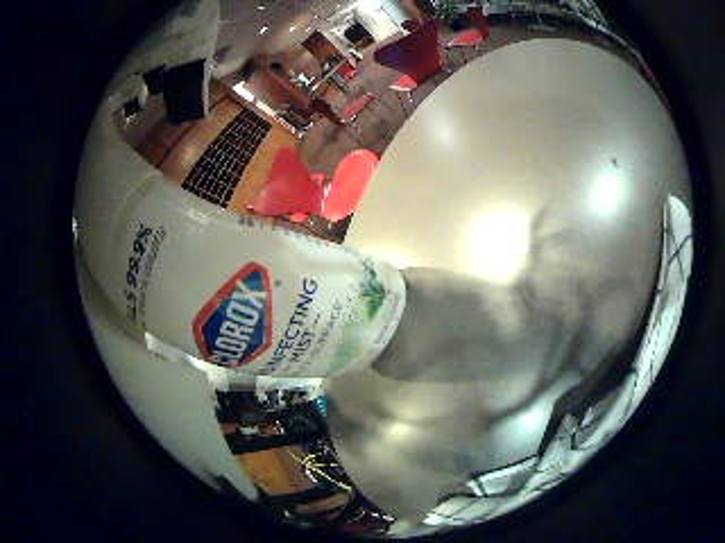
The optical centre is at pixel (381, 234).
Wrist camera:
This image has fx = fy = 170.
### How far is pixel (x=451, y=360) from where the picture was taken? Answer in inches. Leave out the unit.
3.9

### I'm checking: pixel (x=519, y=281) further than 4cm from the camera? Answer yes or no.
yes

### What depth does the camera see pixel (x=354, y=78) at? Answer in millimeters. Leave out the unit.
3426

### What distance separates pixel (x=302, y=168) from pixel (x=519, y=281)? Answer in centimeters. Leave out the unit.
112.9

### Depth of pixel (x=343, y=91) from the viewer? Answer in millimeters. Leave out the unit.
3027

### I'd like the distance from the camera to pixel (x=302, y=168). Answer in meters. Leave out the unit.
0.960

